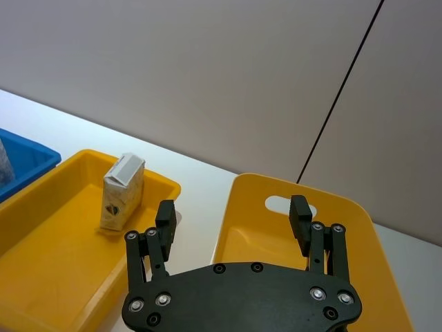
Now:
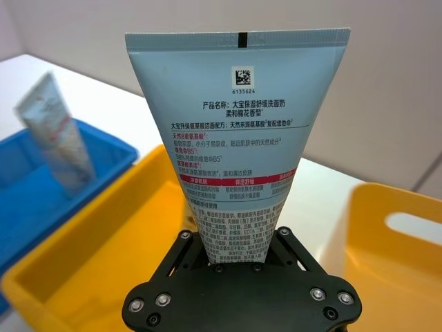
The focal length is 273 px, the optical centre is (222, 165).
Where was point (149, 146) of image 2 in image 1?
[72, 154]
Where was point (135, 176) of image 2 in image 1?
[56, 176]
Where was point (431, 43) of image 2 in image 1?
[289, 78]
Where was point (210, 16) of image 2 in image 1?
[130, 45]
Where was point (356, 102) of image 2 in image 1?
[247, 118]
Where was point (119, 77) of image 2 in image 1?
[42, 91]
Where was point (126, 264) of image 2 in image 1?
[46, 254]
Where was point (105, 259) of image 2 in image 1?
[24, 251]
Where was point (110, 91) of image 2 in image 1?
[31, 105]
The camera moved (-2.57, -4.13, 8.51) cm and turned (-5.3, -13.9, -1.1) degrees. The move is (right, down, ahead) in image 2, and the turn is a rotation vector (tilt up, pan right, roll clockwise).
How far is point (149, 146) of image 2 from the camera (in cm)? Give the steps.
Same point in image 1: (72, 154)
Lens distortion: small
Without the rotation = (72, 154) rotated by (5.3, 13.9, 1.1) degrees = (149, 129)
Parallax in y = 129 - 146 = -17 px
Pixels from centre = 129 - 165 = -36 px
Depth = (focal length × move down - pixels from centre × move ahead) / parallax = (273 × (-4.13) - (-36) × 8.51) / (-17) = (-1127.49 - (-306.36)) / (-17) = -821.13 / (-17) = 48.3 cm
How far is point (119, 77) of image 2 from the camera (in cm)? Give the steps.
Same point in image 1: (42, 91)
Lens distortion: small
Without the rotation = (42, 91) rotated by (5.3, 13.9, 1.1) degrees = (123, 71)
Parallax in y = 71 - 77 = -6 px, too small to triangulate
Estimated depth ≈ 60.9 cm
